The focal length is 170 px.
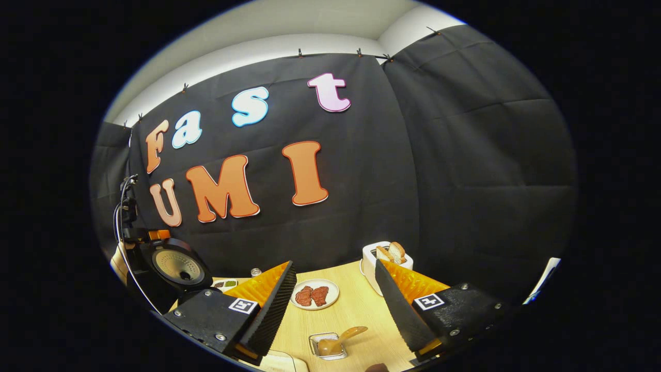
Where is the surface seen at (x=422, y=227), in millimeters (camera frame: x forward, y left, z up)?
(791, -497, -230)

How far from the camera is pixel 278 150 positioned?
66.4cm

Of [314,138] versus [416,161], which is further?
[416,161]

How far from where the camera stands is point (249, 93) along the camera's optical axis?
592 millimetres

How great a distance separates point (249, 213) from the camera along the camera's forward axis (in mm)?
667

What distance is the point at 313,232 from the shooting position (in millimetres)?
745

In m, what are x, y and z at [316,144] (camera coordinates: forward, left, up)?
(0.693, 0.070, 0.226)

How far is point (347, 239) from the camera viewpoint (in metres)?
0.785

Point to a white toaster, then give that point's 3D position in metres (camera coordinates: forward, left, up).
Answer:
(371,264), at (0.498, -0.132, -0.288)

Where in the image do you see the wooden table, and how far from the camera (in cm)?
(356, 310), 40.2 cm

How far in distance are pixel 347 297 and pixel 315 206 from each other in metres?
0.459

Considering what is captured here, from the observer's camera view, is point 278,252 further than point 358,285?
Yes

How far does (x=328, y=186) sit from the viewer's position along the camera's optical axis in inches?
28.74

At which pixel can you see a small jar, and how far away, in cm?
(254, 271), 47.4 cm

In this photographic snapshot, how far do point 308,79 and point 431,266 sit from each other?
1.311 meters

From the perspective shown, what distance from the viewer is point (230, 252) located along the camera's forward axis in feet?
2.200

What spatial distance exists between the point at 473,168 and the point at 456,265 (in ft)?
1.753

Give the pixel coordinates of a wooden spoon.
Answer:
(344, 334)

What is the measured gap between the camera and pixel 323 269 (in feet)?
2.364

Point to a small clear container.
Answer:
(327,346)

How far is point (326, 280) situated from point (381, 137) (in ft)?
2.555
